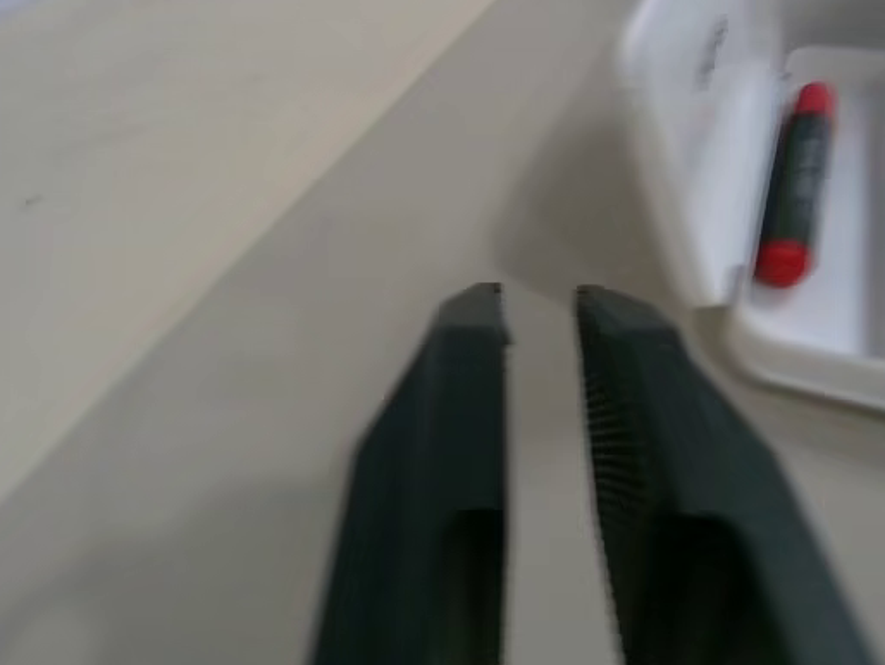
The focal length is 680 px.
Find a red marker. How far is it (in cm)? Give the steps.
Location: (782, 262)
Edge pixels: (771, 180), (822, 188)
Size in pixels = sqrt((822 - 771)^2 + (188 - 180)^2) = 52 px
Real size: about 1.7 cm
Distance from the camera = focal length * real size / size in pixels = 680 * 1.7 / 52 = 22.2 cm
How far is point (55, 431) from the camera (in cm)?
20.7
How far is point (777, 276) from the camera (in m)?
0.22
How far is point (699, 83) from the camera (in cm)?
20.7
